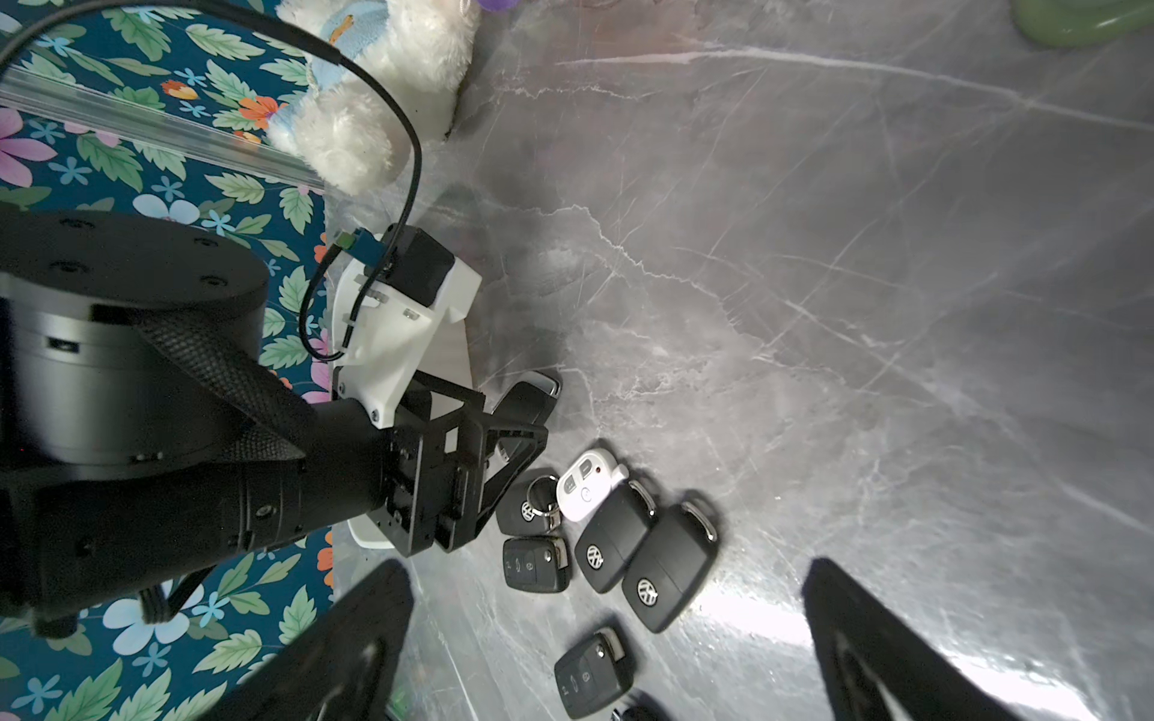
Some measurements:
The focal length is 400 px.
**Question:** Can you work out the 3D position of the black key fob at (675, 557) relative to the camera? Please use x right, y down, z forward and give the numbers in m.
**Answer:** 0.044, 0.098, 0.208

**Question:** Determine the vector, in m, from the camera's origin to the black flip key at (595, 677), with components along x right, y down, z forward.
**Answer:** 0.003, 0.181, 0.241

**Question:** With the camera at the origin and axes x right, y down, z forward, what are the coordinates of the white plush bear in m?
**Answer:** -0.132, -0.210, 0.290

